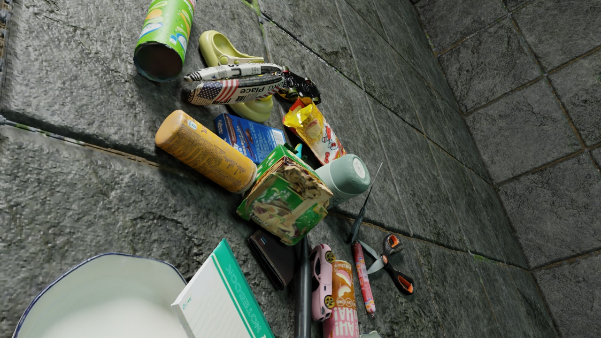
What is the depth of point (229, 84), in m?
0.651
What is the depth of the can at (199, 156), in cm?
61.3
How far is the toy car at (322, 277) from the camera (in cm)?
68.8
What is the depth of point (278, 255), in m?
0.680
